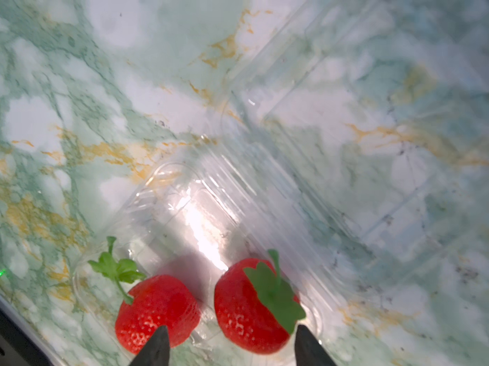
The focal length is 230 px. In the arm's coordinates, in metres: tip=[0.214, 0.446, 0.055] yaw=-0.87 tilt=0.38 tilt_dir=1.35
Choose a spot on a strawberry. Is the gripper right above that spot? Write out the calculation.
Strawberry: at (260, 310)
Spot straight below the gripper: (233, 316)
Error right in the image: about 0.012 m
Error up in the image: about 0.003 m
Image right, in the arm's axes = (cos(yaw), sin(yaw)) = (cos(-0.87), sin(-0.87)) = (0.645, -0.764)
Image up, in the arm's axes = (-sin(yaw), cos(yaw)) = (0.764, 0.645)
Move = error right * image right + error up * image up = 0.012 * (0.645, -0.764) + 0.003 * (0.764, 0.645) = (0.010, -0.007) m
Goal = tip + move = (0.214, 0.446) + (0.010, -0.007) = (0.224, 0.439) m
Distance to move = sqrt(0.010^2 + (-0.007)^2) = 0.012 m
Lined up (within 0.02 m)? 0.012 < 0.02, so yes
